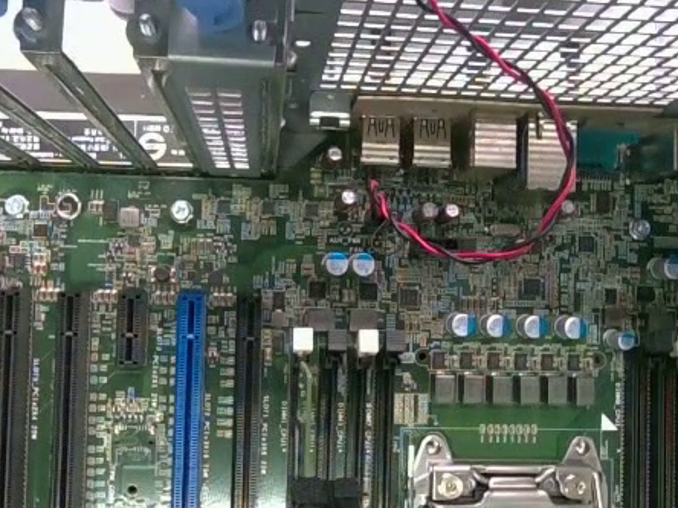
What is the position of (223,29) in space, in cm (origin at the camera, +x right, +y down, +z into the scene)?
(-2.1, -4.1, 10.9)

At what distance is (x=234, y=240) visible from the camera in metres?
0.217

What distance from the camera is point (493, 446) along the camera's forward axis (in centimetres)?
22.3

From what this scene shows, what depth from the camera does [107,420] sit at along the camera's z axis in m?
0.207

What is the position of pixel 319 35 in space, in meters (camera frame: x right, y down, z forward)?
(-0.005, -0.053, 0.147)

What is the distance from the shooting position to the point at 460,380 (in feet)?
0.725

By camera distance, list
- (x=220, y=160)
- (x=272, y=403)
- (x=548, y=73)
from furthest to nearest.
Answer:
(x=272, y=403), (x=220, y=160), (x=548, y=73)

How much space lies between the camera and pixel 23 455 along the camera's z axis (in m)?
0.201

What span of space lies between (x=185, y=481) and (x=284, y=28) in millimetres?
160

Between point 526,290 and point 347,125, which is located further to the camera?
point 526,290

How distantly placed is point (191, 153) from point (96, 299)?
67 mm

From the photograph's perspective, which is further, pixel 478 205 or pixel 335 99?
pixel 478 205

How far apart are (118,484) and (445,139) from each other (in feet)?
0.549

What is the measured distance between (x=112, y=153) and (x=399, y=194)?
0.334 ft

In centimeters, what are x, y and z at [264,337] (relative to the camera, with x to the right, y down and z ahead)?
(-2.7, 3.0, 21.5)

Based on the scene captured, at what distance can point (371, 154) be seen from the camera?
0.209 meters

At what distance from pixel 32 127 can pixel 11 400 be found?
0.323 ft

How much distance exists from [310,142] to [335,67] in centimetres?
5.4

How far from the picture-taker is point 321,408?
0.215 m

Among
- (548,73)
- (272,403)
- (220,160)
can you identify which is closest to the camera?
(548,73)

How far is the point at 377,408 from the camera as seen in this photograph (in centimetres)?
21.8

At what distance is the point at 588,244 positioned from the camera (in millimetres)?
234

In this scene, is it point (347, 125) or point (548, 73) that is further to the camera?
point (347, 125)
